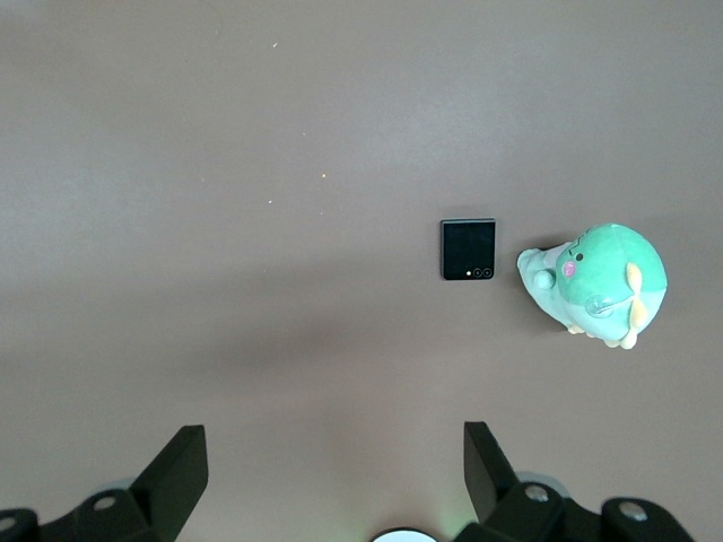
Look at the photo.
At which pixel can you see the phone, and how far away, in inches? (468, 250), 23.6 inches
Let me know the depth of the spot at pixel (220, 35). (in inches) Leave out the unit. 22.4
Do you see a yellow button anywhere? No.
